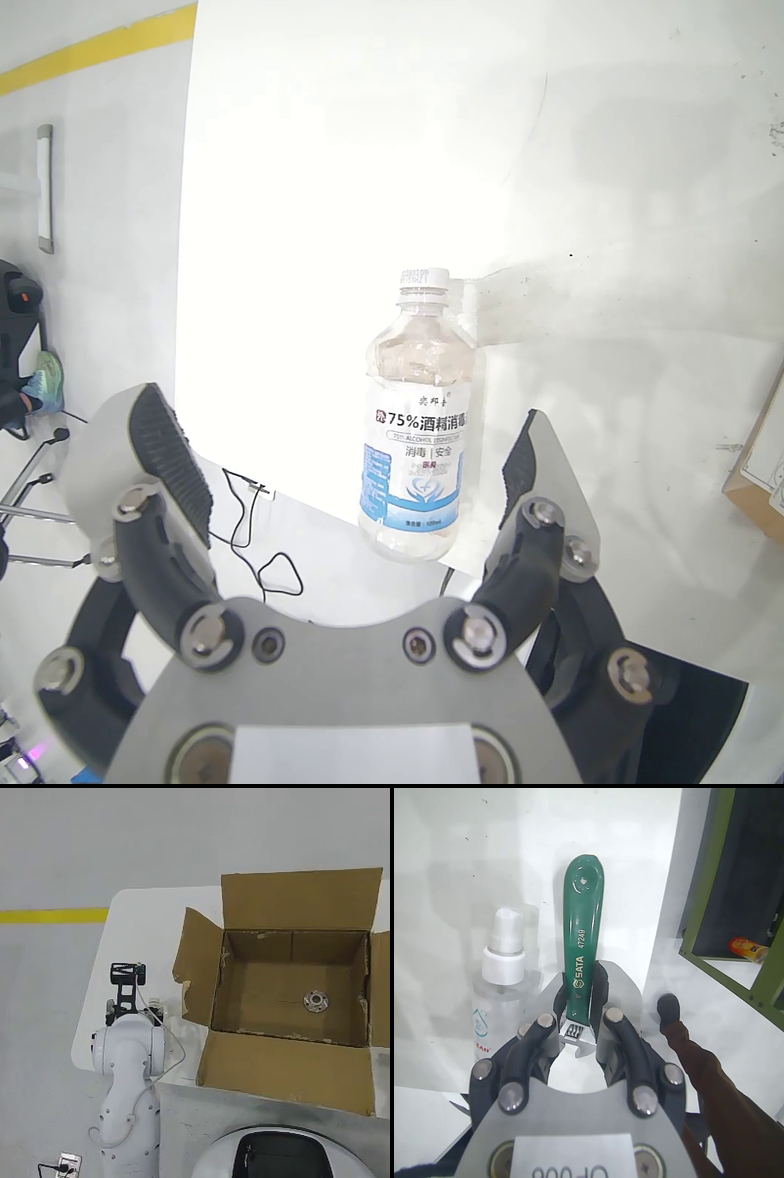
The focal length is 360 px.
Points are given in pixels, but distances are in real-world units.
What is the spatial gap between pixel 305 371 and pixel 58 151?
1707 mm

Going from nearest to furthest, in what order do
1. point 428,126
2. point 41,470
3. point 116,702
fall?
1. point 116,702
2. point 428,126
3. point 41,470

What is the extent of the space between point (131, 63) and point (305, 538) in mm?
1622

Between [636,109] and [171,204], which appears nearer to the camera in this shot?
[636,109]

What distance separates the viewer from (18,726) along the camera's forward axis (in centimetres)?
263.5

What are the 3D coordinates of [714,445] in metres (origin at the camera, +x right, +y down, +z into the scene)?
(0.184, 0.031, 0.212)

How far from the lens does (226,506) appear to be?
3.875ft

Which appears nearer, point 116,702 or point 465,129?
point 116,702

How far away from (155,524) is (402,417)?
0.145 m

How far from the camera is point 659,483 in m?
0.224

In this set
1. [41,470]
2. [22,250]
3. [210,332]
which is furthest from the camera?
[41,470]

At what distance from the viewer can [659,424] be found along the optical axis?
0.219m

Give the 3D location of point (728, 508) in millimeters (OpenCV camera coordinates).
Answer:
(196, 68, 214)

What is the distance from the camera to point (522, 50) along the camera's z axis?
204mm

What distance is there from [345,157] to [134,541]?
26.8cm

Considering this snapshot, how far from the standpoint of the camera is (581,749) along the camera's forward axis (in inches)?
2.34

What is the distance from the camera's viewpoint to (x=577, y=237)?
0.708ft

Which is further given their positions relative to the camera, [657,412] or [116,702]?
[657,412]

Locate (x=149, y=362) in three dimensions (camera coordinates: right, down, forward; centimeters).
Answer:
(-86.0, -10.8, 116.3)

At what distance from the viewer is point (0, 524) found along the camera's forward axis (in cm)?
101.1

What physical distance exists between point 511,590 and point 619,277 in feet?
0.670

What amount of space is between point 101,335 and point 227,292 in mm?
1349

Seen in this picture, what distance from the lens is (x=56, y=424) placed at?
4.666 feet
